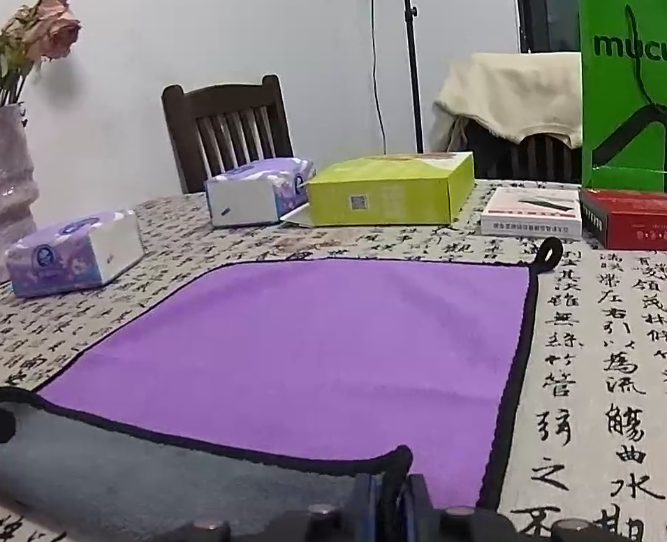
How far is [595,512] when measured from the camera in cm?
15.4

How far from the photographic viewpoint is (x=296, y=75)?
1.535 meters

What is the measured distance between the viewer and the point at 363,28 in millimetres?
1873

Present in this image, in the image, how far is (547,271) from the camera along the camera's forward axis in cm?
38.0

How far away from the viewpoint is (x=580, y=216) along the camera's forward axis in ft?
1.474

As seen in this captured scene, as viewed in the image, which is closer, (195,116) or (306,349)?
(306,349)

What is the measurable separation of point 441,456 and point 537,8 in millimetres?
2078

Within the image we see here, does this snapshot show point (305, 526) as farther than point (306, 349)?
No

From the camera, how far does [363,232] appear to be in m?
0.541

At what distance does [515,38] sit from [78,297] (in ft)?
6.107

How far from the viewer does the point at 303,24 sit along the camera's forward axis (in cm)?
154.5

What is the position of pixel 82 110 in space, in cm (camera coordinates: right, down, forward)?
(-47.5, -31.8, 86.9)

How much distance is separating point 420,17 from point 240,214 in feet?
4.920

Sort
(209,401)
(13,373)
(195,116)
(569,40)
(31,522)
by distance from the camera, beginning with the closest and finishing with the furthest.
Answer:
(31,522) → (209,401) → (13,373) → (195,116) → (569,40)

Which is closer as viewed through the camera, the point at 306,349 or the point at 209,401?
the point at 209,401

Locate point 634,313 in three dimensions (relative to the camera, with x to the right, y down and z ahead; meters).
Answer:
(0.195, 0.022, 0.297)

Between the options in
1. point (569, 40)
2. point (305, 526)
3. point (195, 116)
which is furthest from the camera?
point (569, 40)

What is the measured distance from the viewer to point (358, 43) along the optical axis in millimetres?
1862

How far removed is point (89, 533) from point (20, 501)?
0.059m

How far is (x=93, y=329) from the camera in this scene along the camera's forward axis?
0.398 m

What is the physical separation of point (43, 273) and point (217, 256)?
19.6cm

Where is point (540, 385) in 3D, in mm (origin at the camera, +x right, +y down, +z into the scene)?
(102, 55, 238)

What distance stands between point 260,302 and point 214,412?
0.454 ft
